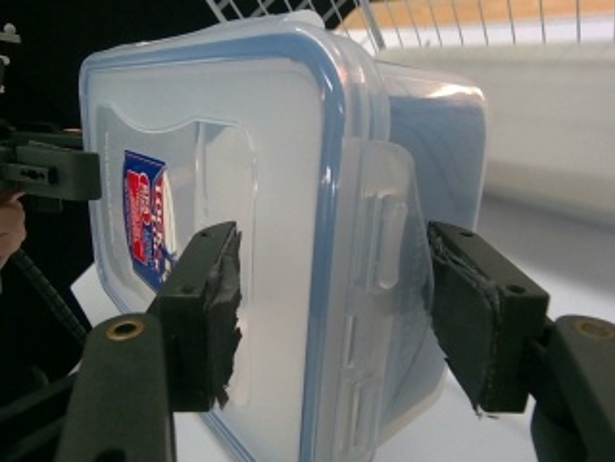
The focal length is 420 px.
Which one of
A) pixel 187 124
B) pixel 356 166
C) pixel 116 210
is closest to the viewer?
pixel 356 166

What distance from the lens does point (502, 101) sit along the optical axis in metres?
0.345

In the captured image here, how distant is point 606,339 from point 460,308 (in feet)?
0.079

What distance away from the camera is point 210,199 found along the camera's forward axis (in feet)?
0.423

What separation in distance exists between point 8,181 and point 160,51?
0.113m

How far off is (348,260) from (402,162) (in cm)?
2.2

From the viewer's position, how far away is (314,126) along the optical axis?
79 mm

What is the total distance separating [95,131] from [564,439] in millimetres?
239

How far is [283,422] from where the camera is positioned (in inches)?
3.74

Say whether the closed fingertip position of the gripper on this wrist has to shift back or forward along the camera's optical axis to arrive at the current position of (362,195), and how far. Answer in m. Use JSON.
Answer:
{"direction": "back", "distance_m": 0.034}

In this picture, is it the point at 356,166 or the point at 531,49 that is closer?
the point at 356,166

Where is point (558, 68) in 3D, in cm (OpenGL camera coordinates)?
(20.1, 13.0, -33.7)

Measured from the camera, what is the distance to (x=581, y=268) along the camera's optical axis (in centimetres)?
25.1

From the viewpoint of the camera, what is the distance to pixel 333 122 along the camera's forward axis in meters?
0.075

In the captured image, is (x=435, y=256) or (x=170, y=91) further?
(x=170, y=91)

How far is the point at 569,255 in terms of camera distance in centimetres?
25.9

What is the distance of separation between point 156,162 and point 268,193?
98 millimetres

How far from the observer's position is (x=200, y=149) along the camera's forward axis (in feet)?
0.427

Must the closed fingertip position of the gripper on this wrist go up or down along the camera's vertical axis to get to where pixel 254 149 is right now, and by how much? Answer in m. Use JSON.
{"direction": "up", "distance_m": 0.025}

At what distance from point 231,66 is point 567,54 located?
1.143ft

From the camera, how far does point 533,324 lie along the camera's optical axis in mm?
71

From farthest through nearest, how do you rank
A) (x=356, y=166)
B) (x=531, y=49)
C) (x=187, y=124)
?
(x=531, y=49) > (x=187, y=124) > (x=356, y=166)

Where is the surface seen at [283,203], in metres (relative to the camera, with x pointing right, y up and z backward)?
(-0.005, 0.006, -0.089)

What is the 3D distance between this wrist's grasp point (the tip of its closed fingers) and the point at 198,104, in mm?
61

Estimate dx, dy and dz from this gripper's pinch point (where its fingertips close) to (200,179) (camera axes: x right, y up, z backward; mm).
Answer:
(-41, 23, -22)

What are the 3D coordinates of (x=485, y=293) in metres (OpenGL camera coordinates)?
(0.032, -0.011, -0.075)

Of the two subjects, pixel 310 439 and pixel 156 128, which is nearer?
pixel 310 439
